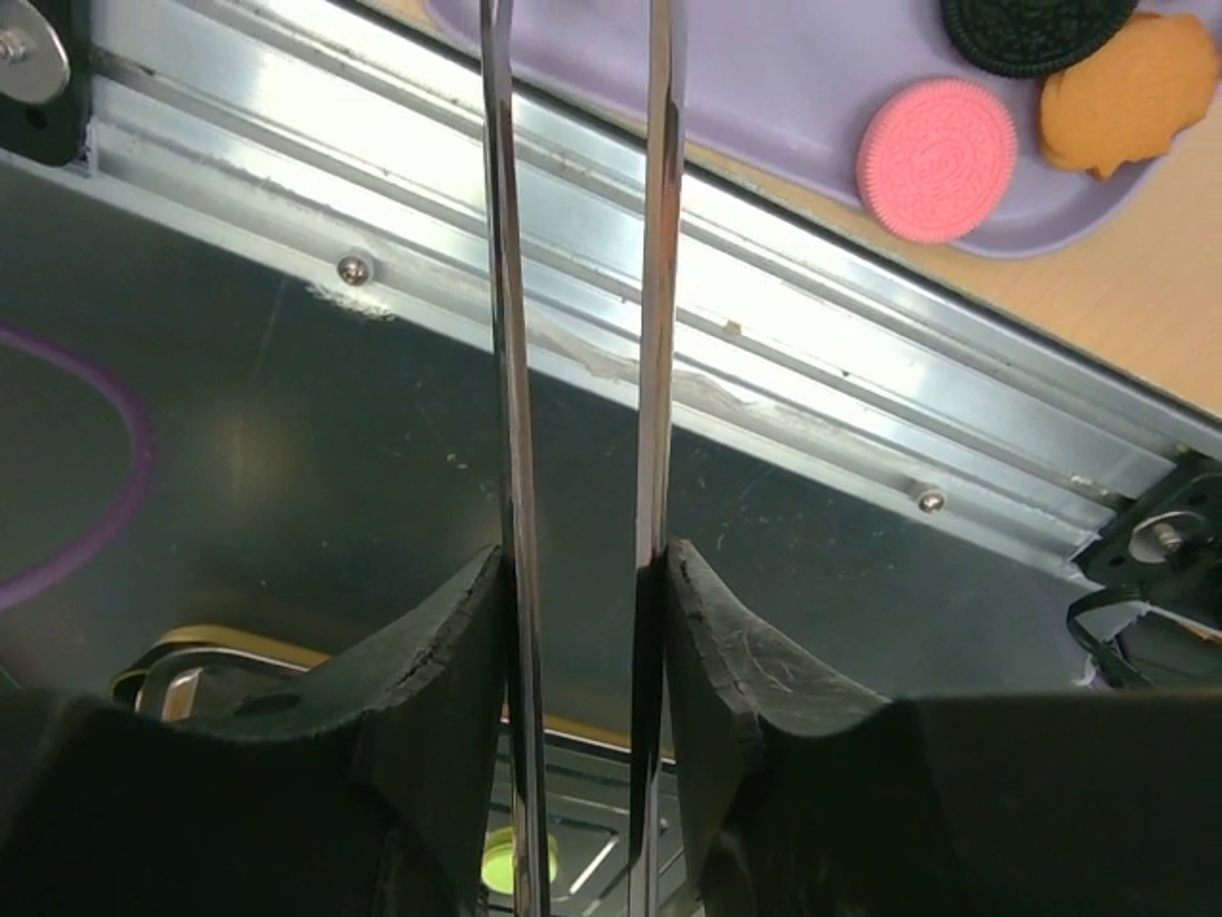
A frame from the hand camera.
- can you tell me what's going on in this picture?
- a gripper is seen from above a metal rail, with a purple tray of cookie-like items at the top right and a dark surface with a metal tray below.
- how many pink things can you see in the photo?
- just one
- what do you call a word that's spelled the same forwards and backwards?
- a palindrome
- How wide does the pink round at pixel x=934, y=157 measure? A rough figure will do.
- 4 centimeters.
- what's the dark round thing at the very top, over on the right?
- a black sandwich cookie, or a toy one
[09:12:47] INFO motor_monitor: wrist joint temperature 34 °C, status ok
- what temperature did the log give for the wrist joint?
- the wrist joint was at 34 °c.
